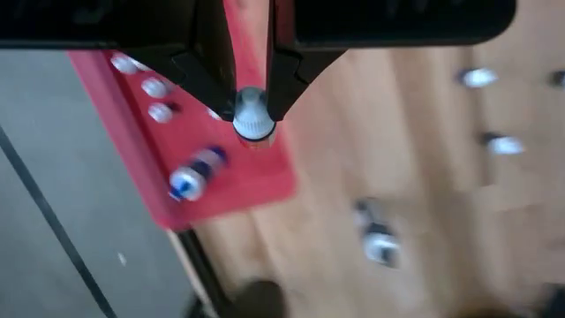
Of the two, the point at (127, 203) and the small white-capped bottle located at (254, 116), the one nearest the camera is the small white-capped bottle located at (254, 116).
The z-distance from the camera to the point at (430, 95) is 32.9 centimeters.
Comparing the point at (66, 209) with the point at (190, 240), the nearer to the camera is the point at (190, 240).
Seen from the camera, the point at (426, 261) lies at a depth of 39.5 centimeters.
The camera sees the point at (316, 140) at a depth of 36.2 centimeters.
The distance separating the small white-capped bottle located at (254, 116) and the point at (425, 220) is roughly 35.4 centimeters.
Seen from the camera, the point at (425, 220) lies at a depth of 37.7 centimeters.
